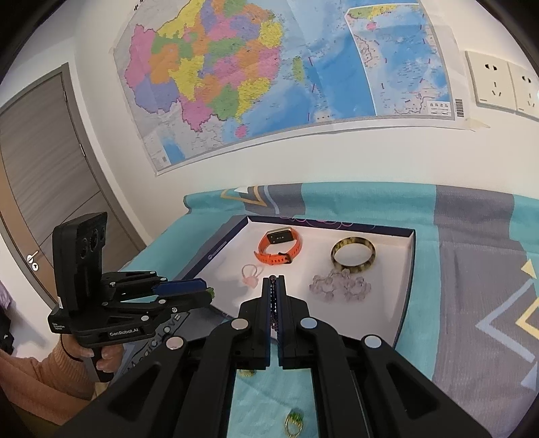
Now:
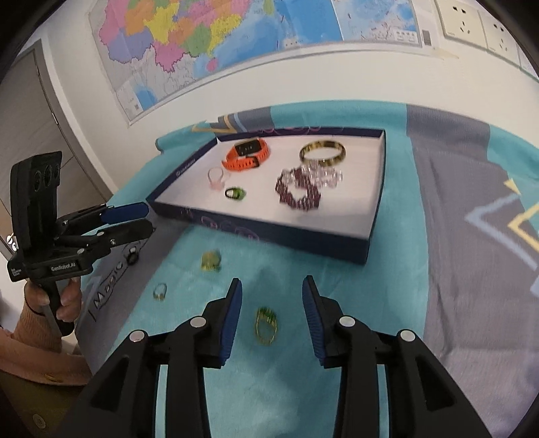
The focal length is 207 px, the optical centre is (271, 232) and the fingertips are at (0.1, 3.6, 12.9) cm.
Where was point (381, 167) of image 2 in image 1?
[408, 277]
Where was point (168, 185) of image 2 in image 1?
[201, 269]
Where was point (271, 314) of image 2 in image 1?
[298, 419]
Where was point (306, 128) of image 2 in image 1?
[338, 223]
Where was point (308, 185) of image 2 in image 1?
[338, 297]
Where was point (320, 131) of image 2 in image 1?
[351, 227]
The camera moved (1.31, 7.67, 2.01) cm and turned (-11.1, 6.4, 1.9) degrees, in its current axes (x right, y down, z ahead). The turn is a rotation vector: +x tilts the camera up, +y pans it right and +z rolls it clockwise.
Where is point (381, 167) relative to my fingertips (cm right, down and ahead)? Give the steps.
In image 1: (408, 277)
Lens distortion: too large to triangulate
Estimated depth ≈ 19.8 cm
Right of the camera ≈ 12.2 cm
Down from the camera ≈ -7.2 cm
From the fingertips = (right, down, depth) − fingertips = (12.2, -7.2, 19.8) − (0.1, 3.6, 12.9) = (12.1, -10.8, 6.9) cm
Would the fingertips close on that exact spot? no
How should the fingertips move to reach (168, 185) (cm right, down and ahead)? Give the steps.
In image 1: (201, 269)
Lens distortion: too large to triangulate
Estimated depth ≈ 29.3 cm
Right of the camera ≈ -16.3 cm
Down from the camera ≈ -7.5 cm
From the fingertips = (right, down, depth) − fingertips = (-16.3, -7.5, 29.3) − (0.1, 3.6, 12.9) = (-16.4, -11.1, 16.4) cm
Would the fingertips close on that exact spot? no
